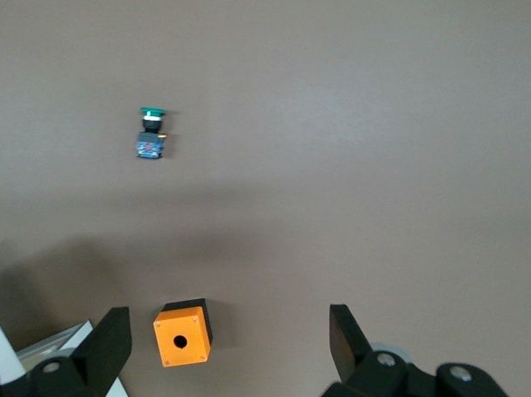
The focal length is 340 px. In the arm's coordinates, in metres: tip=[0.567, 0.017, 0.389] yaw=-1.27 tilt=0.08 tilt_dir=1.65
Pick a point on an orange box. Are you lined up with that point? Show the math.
Orange box: at (181, 326)
Spot straight below the gripper: (261, 200)
Offset right in the picture ≈ -0.124 m
Offset up in the picture ≈ -0.190 m
Picture right, in the arm's axes = (cos(yaw), sin(yaw)) = (cos(-1.27), sin(-1.27)) = (0.296, -0.955)
Picture up, in the arm's axes = (-sin(yaw), cos(yaw)) = (0.955, 0.296)
Move = offset right × picture right + offset up × picture up = -0.124 × (0.296, -0.955) + (-0.190) × (0.955, 0.296) = (-0.218, 0.062) m
New position = tip + move = (0.567, 0.017) + (-0.218, 0.062) = (0.349, 0.079) m
Length of the move = √((-0.218)² + 0.062²) = 0.227 m
Lined up (within 0.02 m)? 0.227 ≥ 0.02, so no
